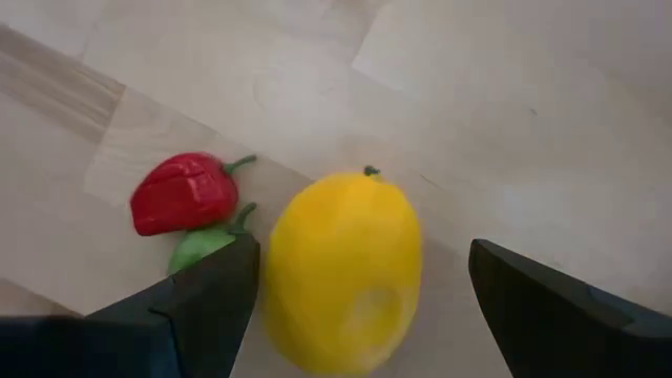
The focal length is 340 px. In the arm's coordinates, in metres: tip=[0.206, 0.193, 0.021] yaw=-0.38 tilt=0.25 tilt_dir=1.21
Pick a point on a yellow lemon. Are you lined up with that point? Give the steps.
Yellow lemon: at (341, 267)
Where the gripper would land: (371, 248)
Offset right in the image ≈ -0.010 m
Offset up in the image ≈ -0.003 m
Image right, in the arm's axes = (cos(yaw), sin(yaw)) = (cos(-0.38), sin(-0.38)) = (0.929, -0.371)
Image up, in the arm's axes = (-sin(yaw), cos(yaw)) = (0.371, 0.929)
Move = offset right × image right + offset up × image up = -0.010 × (0.929, -0.371) + (-0.003) × (0.371, 0.929) = (-0.010, 0.001) m
Target = tip + move = (0.206, 0.193) + (-0.010, 0.001) = (0.196, 0.194) m
Length of the move = √((-0.010)² + 0.001²) = 0.010 m
Lined up (within 0.02 m)? 0.010 < 0.02, so yes
